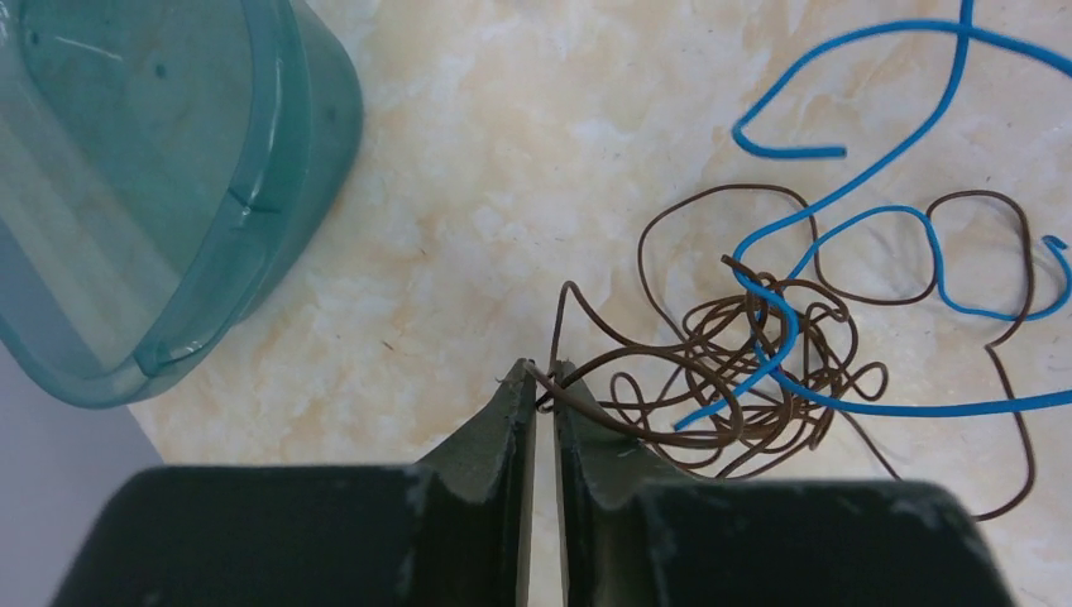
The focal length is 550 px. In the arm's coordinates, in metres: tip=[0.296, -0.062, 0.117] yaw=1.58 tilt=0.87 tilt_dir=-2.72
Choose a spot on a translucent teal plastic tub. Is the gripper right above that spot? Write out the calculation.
Translucent teal plastic tub: at (180, 104)
Where the gripper would land: (645, 327)
Error right in the image ≈ -0.287 m
Error up in the image ≈ 0.124 m
Image right, in the arm's axes = (cos(yaw), sin(yaw)) = (cos(1.58), sin(1.58)) = (-0.009, 1.000)
Image up, in the arm's axes = (-sin(yaw), cos(yaw)) = (-1.000, -0.009)
Move = error right × image right + error up × image up = -0.287 × (-0.009, 1.000) + 0.124 × (-1.000, -0.009) = (-0.121, -0.288) m
Goal = tip + move = (0.296, -0.062) + (-0.121, -0.288) = (0.175, -0.350) m
Distance to move = √((-0.121)² + (-0.288)²) = 0.312 m
Lined up (within 0.02 m)? 0.312 ≥ 0.02, so no
